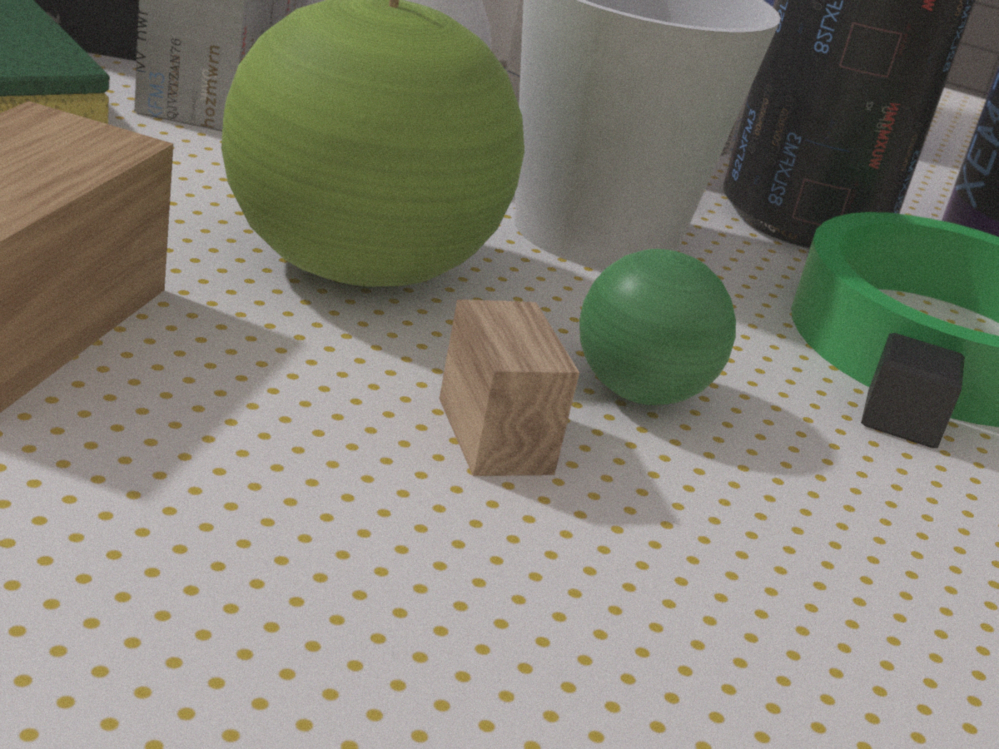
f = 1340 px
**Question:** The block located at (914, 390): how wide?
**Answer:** 2.2cm

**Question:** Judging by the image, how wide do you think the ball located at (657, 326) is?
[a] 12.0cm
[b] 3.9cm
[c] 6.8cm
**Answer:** b

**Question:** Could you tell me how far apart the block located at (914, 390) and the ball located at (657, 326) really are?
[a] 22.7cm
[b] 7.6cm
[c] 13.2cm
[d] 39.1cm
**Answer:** b

